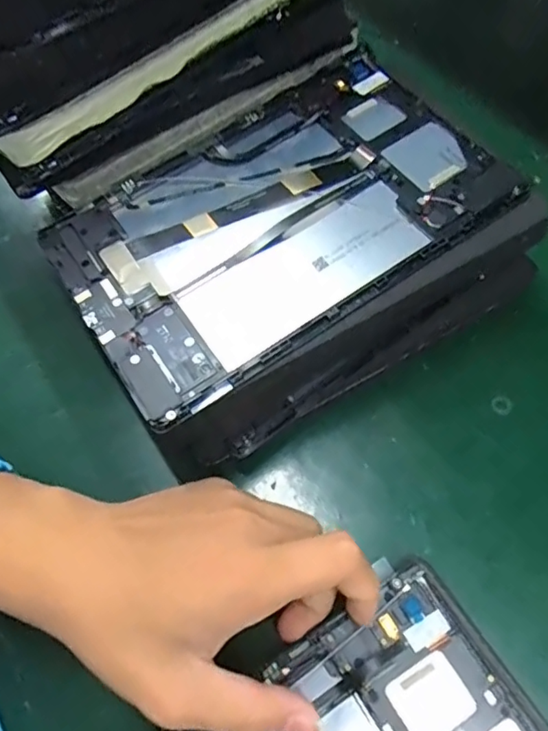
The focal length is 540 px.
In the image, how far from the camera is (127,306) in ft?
0.931

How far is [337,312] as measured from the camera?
275mm

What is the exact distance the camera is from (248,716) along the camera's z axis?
231 millimetres

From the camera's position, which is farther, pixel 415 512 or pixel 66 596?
pixel 415 512

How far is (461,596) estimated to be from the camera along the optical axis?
11.05 inches

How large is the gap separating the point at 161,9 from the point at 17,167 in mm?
120

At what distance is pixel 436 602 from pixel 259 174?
0.831ft

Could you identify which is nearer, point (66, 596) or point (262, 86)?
point (66, 596)

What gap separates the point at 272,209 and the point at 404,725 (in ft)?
0.877

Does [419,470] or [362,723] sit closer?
[362,723]

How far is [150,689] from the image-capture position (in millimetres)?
223

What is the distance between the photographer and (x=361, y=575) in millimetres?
234

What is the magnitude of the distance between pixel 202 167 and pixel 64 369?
0.165 metres

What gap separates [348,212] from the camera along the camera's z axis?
11.82 inches

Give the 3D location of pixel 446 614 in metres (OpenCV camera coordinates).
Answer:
(0.085, 0.123, 0.267)

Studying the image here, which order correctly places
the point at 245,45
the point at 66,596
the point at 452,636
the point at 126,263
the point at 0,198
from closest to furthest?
the point at 66,596, the point at 452,636, the point at 126,263, the point at 245,45, the point at 0,198

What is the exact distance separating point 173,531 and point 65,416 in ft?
0.485

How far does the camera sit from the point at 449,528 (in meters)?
0.299

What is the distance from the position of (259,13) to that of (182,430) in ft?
0.869

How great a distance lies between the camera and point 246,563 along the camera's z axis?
229mm

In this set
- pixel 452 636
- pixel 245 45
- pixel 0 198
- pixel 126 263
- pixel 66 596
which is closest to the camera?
pixel 66 596

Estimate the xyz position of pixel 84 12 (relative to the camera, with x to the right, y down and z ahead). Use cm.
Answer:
(-9.8, -18.2, 27.8)

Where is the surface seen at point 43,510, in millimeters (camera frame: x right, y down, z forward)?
(-109, 68, 254)
